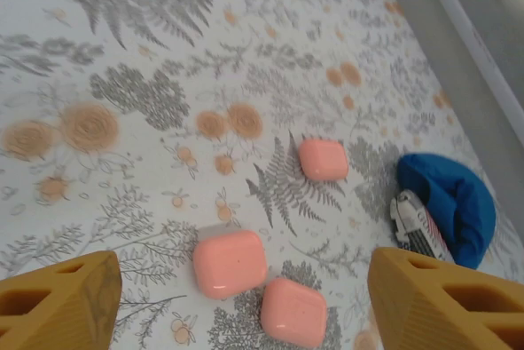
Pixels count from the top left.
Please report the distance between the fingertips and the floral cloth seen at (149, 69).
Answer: 25.3 cm
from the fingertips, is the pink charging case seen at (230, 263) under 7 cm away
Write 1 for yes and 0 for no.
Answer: 0
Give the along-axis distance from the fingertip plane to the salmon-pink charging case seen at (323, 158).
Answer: 24.4 cm
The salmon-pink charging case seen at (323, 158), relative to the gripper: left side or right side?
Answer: Right
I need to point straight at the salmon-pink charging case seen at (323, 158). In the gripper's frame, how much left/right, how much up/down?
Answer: Right: 8.3 cm and down: 10.1 cm
